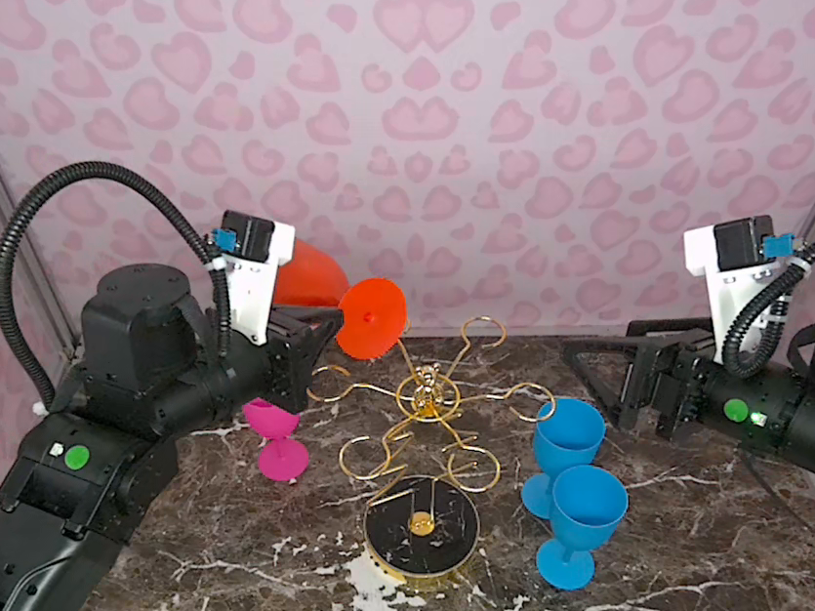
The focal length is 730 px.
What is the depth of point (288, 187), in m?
1.059
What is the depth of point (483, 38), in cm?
90.7
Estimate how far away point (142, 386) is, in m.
0.461
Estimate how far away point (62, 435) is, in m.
0.452
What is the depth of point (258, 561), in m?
0.968
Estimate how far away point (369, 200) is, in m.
1.081
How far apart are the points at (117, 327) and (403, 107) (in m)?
0.664
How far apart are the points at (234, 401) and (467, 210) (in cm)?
66.2
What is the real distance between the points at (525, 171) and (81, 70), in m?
0.602
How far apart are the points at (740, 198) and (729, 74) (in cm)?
20.3
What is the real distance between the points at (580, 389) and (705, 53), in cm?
49.2
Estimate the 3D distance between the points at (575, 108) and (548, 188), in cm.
12.4
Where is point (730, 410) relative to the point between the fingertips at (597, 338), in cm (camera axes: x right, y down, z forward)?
5.8, 5.5, -9.5
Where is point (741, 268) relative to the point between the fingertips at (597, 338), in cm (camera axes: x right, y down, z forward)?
5.8, -3.5, -10.9
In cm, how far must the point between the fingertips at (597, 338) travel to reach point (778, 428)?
15.4
